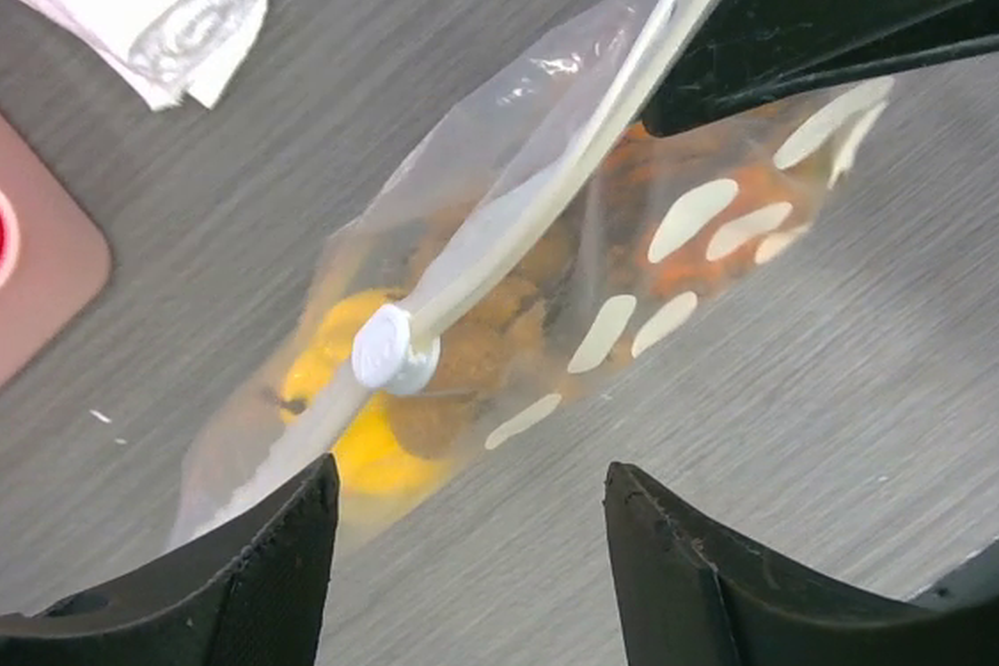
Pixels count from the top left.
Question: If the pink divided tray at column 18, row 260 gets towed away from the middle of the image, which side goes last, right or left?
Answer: Right

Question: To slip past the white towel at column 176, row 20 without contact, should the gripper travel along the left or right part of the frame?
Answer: Right

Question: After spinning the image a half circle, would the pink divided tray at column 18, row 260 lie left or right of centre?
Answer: Right

